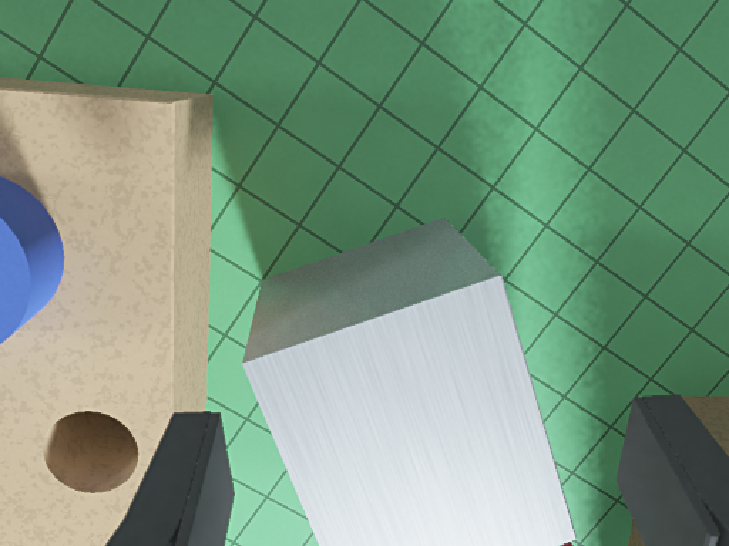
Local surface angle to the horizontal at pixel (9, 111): 0 deg
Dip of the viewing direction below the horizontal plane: 73 deg
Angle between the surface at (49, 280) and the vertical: 0 deg
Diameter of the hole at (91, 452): 2.1 cm
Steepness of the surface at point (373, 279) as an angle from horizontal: 90 deg
